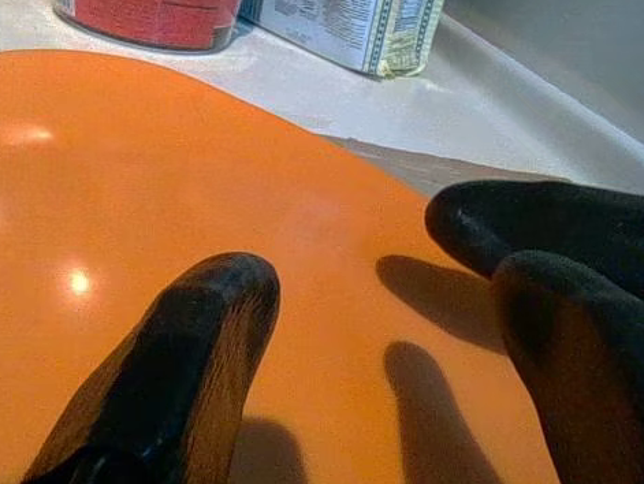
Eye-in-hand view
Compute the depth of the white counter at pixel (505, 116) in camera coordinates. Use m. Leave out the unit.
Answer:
0.361
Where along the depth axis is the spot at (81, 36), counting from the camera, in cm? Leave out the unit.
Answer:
29.6
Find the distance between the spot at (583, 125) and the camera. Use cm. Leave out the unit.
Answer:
31.1
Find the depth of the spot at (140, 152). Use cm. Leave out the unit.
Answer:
18.8
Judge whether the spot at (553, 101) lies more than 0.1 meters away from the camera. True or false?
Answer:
true
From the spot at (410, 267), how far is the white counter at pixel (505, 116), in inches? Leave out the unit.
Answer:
9.1
